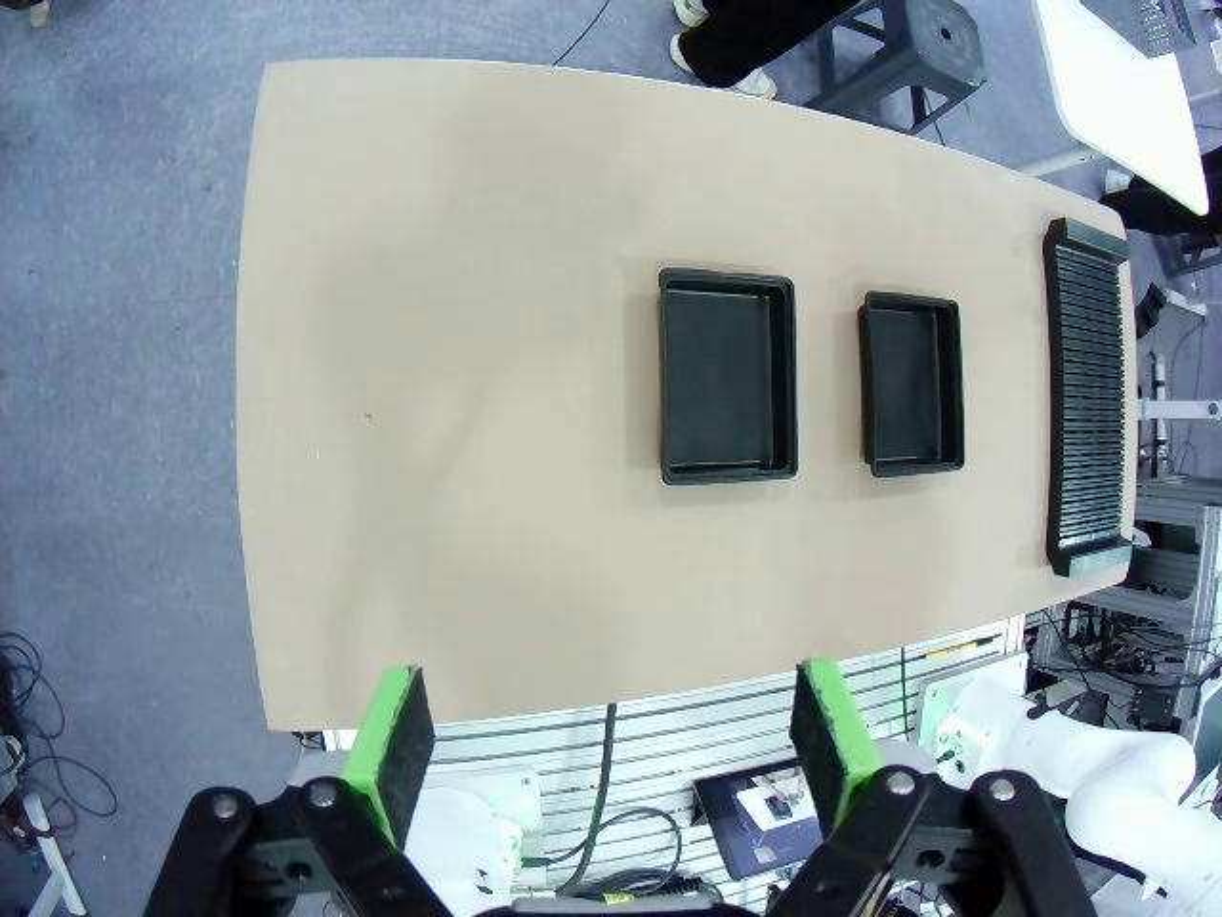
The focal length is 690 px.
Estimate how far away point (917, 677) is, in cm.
91.8
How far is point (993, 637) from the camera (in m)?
0.966
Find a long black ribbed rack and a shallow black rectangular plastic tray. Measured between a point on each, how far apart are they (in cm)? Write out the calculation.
Long black ribbed rack: pixel (1083, 258), depth ≈ 77.2 cm
Shallow black rectangular plastic tray: pixel (728, 323), depth ≈ 63.5 cm
Gap in the image plane ≈ 57.2 cm
Depth gap = 77.2 − 63.5 = 13.7 cm
Straight-line distance = √(gap in the image plane² + depth gap²) = √(57.2² + 13.7²) = 58.8 cm
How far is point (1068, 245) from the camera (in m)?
0.752
